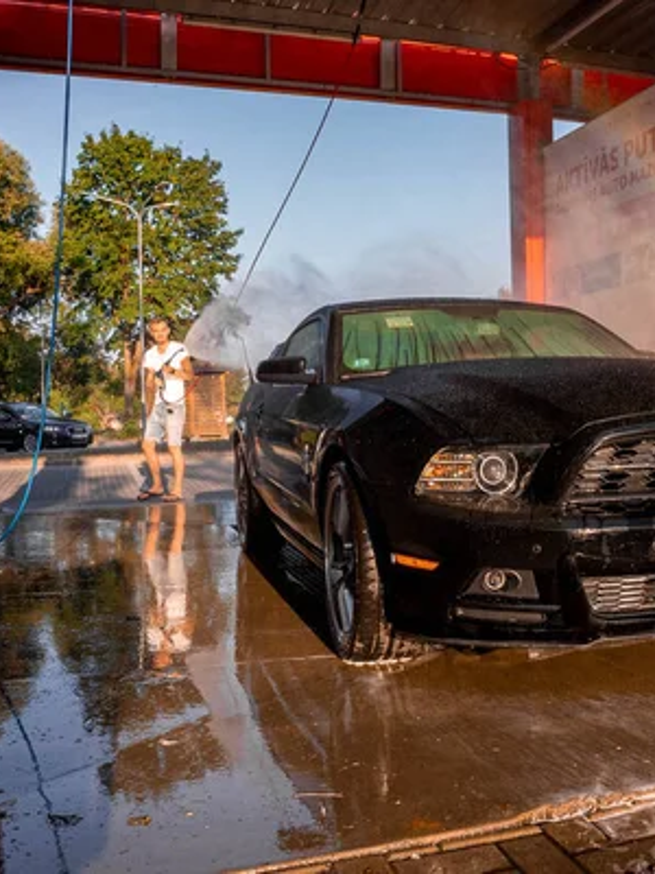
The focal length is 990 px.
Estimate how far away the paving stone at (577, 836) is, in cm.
218.8
